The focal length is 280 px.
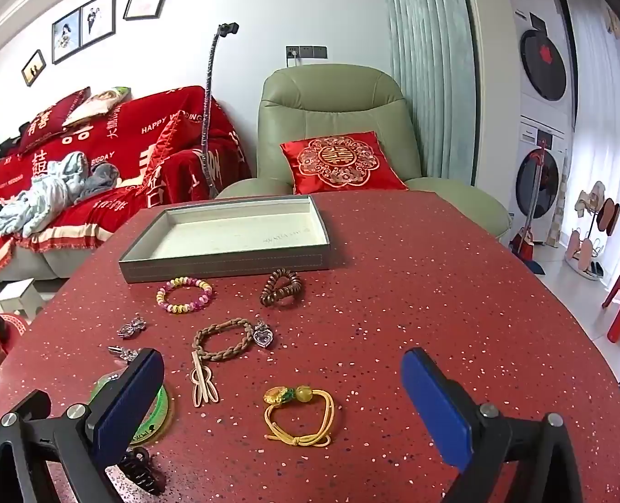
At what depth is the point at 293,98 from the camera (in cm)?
120.2

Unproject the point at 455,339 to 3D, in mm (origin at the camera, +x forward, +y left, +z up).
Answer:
(247, -150, -85)

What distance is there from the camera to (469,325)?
26.4cm

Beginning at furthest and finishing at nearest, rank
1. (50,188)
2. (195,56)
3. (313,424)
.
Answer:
1. (195,56)
2. (50,188)
3. (313,424)

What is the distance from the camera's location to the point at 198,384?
204 millimetres

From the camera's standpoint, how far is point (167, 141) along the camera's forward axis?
0.991 meters

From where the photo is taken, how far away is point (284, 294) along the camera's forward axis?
29.2 cm

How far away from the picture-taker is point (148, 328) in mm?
261

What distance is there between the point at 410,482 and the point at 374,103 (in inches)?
56.14

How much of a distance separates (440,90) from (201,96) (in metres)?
1.262

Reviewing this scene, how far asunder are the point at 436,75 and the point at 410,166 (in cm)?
48.3

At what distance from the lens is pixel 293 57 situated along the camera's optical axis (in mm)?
1473

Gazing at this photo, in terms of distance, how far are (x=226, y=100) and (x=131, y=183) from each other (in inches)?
30.85

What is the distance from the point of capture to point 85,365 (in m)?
0.204

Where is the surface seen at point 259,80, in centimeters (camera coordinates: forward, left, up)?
(151.7, 28.6, 108.6)

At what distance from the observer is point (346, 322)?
10.89 inches

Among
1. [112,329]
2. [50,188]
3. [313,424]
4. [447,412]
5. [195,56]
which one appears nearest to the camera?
[447,412]

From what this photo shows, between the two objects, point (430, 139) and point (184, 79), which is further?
point (184, 79)

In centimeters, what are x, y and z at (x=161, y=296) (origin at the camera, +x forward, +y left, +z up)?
(30.4, 17.8, -5.3)

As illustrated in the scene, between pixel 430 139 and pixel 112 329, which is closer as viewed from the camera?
pixel 112 329

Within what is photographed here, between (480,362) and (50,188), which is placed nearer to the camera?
(480,362)

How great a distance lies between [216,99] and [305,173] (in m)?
1.051

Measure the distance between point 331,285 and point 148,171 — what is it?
3.569 feet
